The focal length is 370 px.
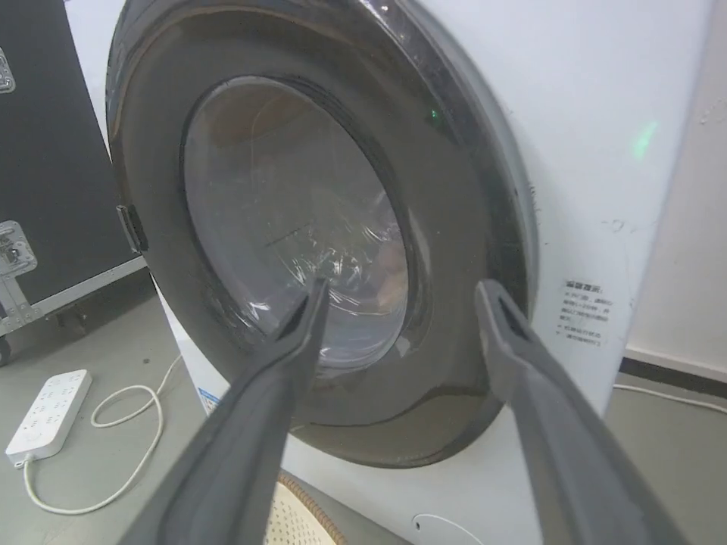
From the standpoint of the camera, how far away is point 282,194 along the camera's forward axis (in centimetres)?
41.3

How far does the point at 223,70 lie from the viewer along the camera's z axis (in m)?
0.303

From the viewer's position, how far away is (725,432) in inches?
24.45

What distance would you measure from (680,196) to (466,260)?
618 mm

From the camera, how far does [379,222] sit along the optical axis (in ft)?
1.112

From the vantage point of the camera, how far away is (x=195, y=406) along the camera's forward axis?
839 millimetres

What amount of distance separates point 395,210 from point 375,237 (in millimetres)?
95

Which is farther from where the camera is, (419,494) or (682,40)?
(419,494)

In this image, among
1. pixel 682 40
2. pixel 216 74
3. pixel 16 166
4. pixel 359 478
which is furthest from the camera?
pixel 16 166

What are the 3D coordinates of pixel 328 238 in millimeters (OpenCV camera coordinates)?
(-37, -36, 402)

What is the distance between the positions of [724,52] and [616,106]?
55.8cm

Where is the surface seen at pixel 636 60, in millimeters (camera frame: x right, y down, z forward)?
(138, -107, 171)

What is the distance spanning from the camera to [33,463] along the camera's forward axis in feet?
2.454

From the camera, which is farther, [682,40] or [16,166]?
[16,166]

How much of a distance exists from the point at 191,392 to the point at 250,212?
61.4 cm

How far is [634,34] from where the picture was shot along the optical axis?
167 mm

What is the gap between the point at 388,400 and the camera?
0.331 meters

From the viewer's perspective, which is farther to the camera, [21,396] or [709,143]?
[21,396]

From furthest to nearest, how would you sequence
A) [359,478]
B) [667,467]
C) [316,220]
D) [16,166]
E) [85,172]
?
1. [85,172]
2. [16,166]
3. [667,467]
4. [359,478]
5. [316,220]

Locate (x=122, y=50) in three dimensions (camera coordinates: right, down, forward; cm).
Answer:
(-21.8, -20.1, 34.1)

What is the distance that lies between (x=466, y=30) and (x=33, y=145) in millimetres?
1102

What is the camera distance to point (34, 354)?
1.085 metres

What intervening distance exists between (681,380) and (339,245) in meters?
0.796
